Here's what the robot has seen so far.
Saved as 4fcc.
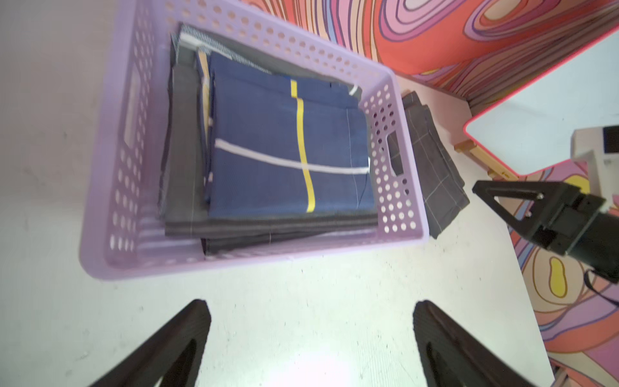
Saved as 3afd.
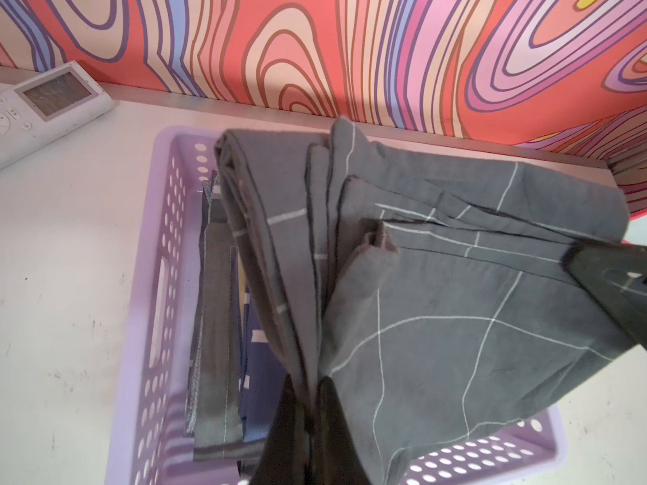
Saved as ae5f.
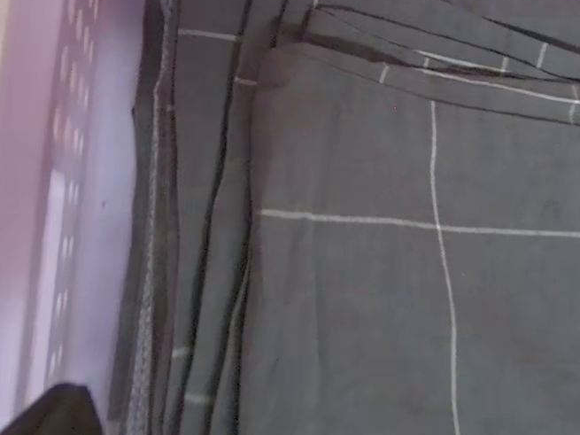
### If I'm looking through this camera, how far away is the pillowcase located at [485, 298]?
Estimated at 205 mm.

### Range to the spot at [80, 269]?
The spot at [80, 269] sits about 219 mm away.

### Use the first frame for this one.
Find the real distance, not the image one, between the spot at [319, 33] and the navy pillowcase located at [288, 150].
About 292 mm, straight-line.

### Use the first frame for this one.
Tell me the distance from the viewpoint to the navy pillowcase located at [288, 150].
About 262 mm.

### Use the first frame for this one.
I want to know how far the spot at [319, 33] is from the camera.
About 421 mm from the camera.

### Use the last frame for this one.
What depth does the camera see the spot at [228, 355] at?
177 mm.

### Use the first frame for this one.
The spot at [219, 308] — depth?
It's 225 mm away.

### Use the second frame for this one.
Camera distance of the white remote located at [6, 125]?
Around 214 mm.

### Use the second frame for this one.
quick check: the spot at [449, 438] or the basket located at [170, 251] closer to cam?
The spot at [449, 438] is closest.

